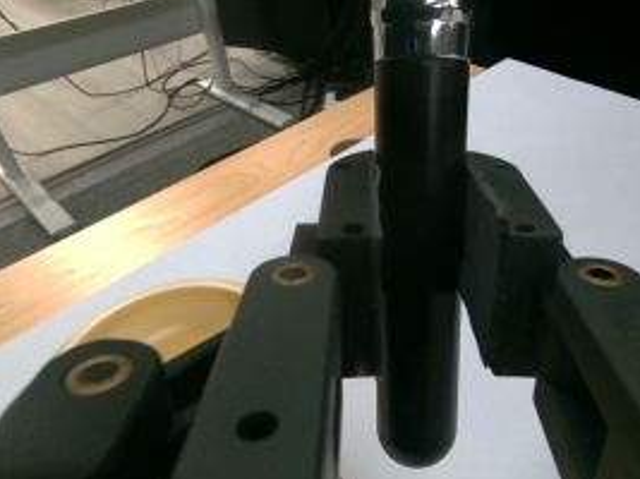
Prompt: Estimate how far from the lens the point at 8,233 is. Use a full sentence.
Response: The depth of the point at 8,233 is 1586mm.

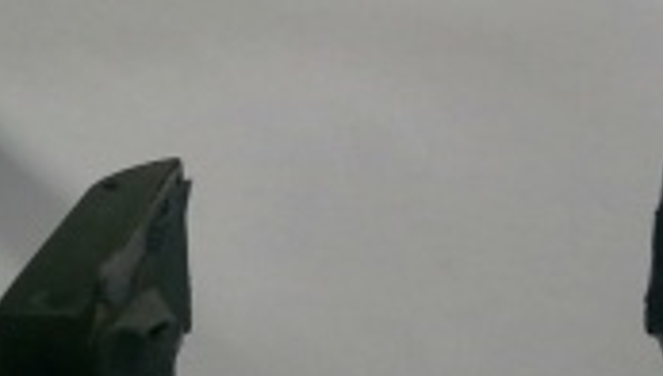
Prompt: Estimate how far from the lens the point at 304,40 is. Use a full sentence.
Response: The depth of the point at 304,40 is 251mm.

